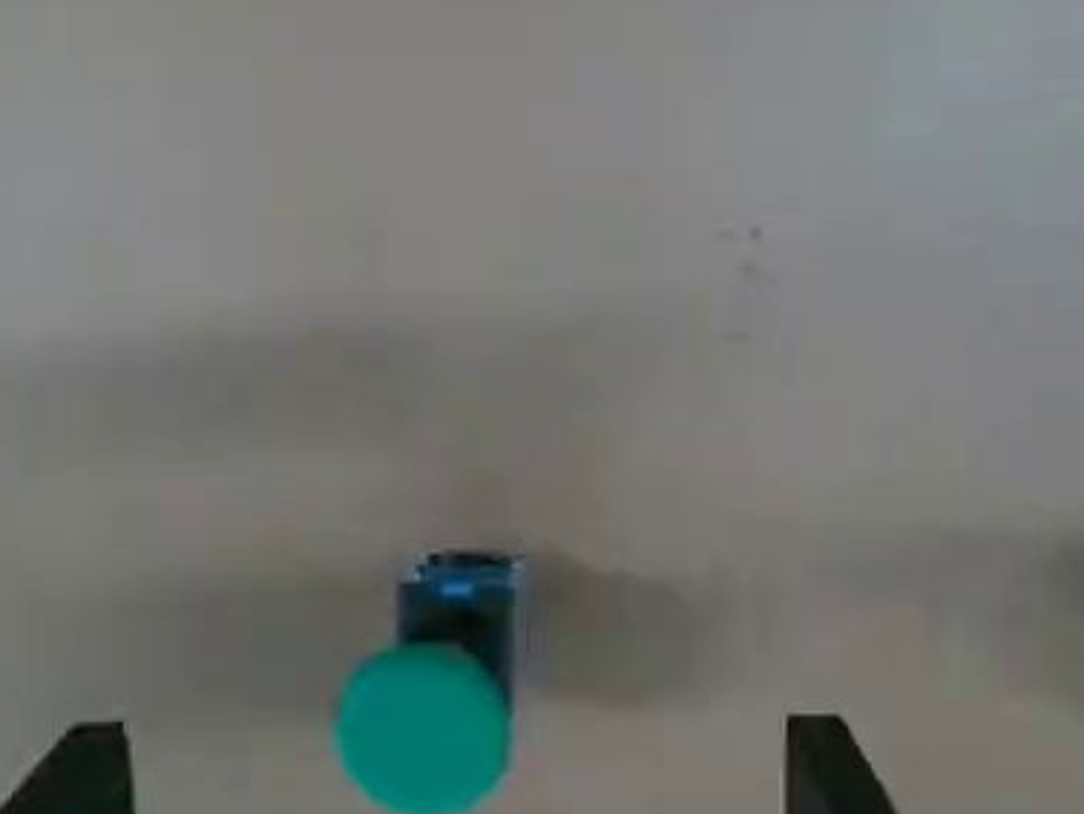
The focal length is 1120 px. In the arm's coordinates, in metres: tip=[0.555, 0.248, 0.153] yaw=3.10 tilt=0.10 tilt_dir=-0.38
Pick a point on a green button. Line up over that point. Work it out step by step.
Green button: pixel (421, 726)
Going straight down, the gripper lands at: (554, 490)
Gap right in the picture ~ -0.024 m
Gap up in the picture ~ -0.035 m
Picture right, in the arm's axes = (cos(yaw), sin(yaw)) = (cos(3.10), sin(3.10)) = (-0.999, 0.042)
Picture up, in the arm's axes = (-sin(yaw), cos(yaw)) = (-0.042, -0.999)
Move = gap right * picture right + gap up * picture up = -0.024 * (-0.999, 0.042) + (-0.035) * (-0.042, -0.999) = (0.025, 0.034) m
Target = tip + move = (0.555, 0.248) + (0.025, 0.034) = (0.580, 0.282) m
Distance to move = sqrt(0.025**2 + 0.034**2) = 0.042 m
Lined up before moving (within 0.02 m)? 0.042 >= 0.02, so no
